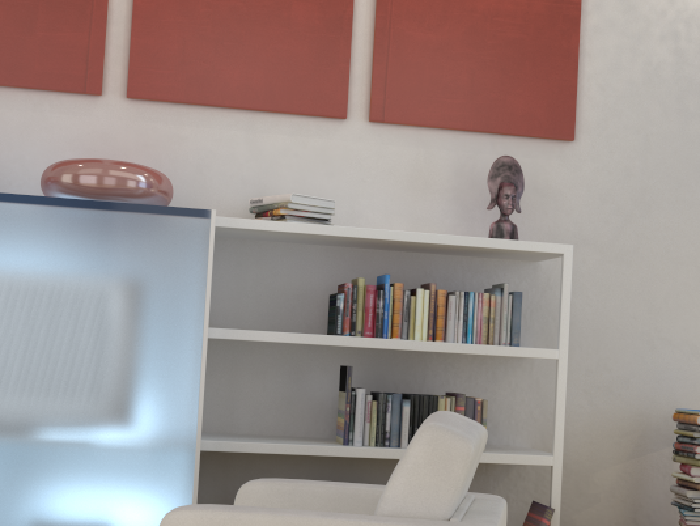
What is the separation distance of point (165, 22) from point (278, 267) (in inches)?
47.8

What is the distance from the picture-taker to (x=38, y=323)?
447 cm

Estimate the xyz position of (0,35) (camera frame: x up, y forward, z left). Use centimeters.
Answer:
(100, 515, 154)

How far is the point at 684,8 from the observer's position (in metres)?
5.77

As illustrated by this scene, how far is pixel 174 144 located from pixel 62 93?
0.54 m

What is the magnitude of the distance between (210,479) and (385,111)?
1871 mm

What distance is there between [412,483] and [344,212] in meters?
2.39

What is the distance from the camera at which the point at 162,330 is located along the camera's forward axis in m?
4.55

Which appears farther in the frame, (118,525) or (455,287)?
(455,287)

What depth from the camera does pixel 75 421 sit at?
14.6ft

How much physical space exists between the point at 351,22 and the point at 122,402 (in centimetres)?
210

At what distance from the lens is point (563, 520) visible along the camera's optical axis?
18.0 ft

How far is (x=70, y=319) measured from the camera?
449 cm

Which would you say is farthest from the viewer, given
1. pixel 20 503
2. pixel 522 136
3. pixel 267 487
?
pixel 522 136

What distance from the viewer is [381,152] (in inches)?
215

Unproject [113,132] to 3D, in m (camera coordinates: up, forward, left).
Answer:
(0.58, 5.24, 1.06)

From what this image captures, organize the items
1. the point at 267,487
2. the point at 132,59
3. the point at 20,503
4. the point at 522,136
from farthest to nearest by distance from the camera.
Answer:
the point at 522,136 → the point at 132,59 → the point at 20,503 → the point at 267,487

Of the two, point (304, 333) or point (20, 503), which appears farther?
point (304, 333)

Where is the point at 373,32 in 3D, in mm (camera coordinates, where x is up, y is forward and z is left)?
(1082, 5483, -111)

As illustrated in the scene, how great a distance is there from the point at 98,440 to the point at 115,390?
0.66ft

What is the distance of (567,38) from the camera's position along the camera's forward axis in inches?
221

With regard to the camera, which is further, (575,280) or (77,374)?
(575,280)

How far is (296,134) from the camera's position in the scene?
5.39m
